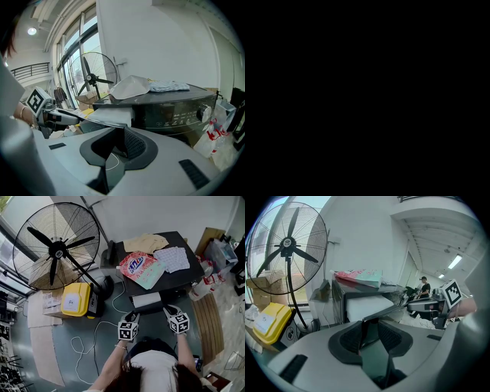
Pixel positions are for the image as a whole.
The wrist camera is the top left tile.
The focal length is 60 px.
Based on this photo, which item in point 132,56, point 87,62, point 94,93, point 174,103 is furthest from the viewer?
point 94,93

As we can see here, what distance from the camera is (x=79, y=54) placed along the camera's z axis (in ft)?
4.135

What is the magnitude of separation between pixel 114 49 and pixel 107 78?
517 millimetres

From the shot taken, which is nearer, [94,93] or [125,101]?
[125,101]

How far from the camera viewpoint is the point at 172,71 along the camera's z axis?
0.617m

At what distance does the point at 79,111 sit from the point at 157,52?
1.863 metres

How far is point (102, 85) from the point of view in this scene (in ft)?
3.238

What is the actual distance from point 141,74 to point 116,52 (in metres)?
0.535

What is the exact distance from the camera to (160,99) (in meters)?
0.165

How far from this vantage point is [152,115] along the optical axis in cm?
16.4

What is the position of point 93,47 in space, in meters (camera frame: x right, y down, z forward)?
(-0.751, -1.363, 1.153)

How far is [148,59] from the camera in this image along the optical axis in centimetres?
68.1

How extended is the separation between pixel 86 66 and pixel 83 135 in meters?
0.911

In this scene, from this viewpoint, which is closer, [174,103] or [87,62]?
[174,103]

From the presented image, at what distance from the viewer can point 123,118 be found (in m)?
0.158

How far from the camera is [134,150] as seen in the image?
0.072 m

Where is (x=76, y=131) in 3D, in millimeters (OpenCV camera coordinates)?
(-1107, 817, 1094)

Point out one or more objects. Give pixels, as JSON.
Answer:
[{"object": "control dial", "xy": [203, 113]}]
